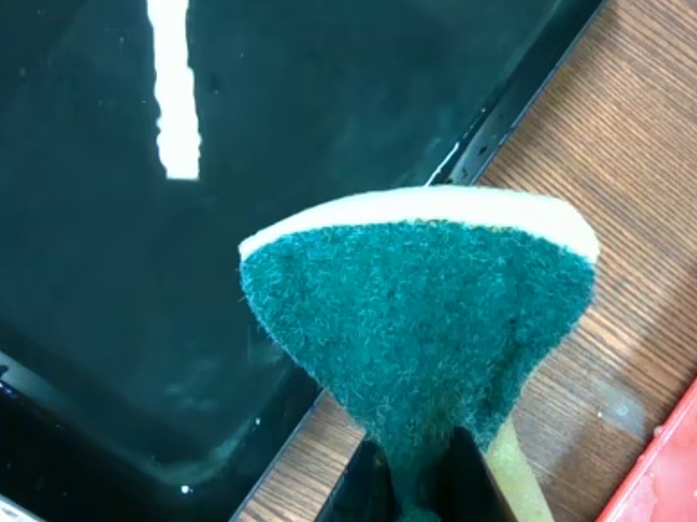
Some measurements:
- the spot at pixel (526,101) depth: 180 mm
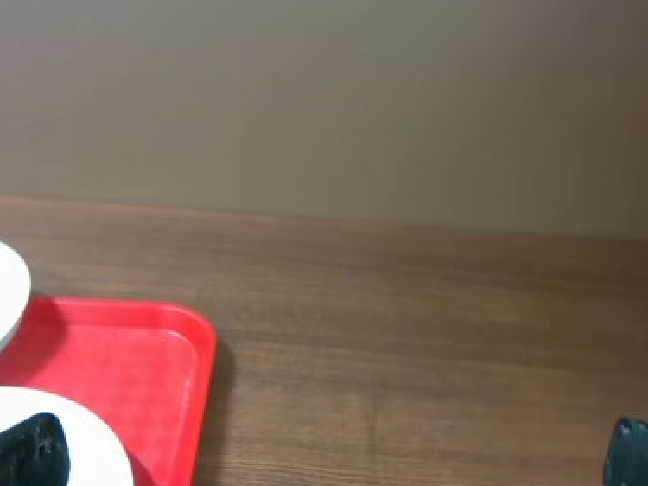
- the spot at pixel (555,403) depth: 386 mm
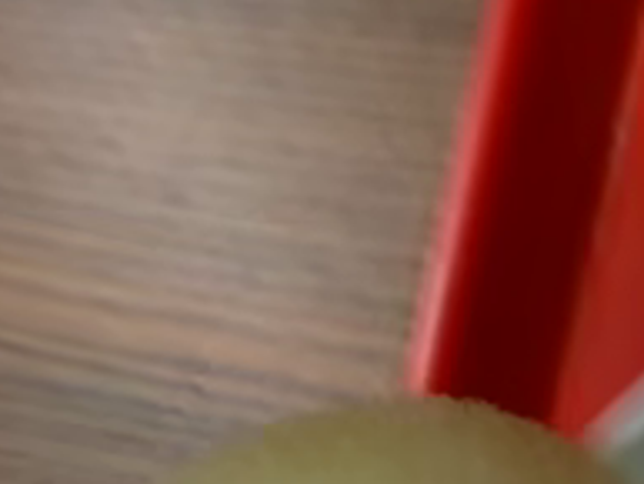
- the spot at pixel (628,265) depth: 119 mm
